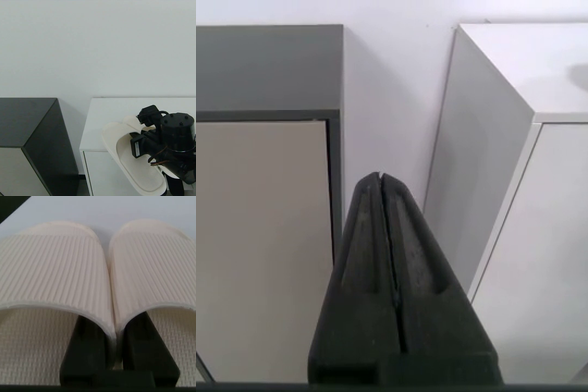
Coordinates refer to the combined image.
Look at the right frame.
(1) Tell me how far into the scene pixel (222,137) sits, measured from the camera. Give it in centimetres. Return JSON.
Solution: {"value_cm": 31.6}
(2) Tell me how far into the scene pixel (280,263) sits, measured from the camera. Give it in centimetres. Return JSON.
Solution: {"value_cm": 44.1}
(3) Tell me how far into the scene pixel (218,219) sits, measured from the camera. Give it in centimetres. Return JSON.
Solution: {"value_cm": 37.9}
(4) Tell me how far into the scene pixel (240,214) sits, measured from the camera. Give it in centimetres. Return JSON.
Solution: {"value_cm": 37.8}
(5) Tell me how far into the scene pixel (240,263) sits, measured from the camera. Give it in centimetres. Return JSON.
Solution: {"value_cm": 43.2}
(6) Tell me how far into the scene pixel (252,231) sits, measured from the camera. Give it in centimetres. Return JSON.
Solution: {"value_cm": 39.8}
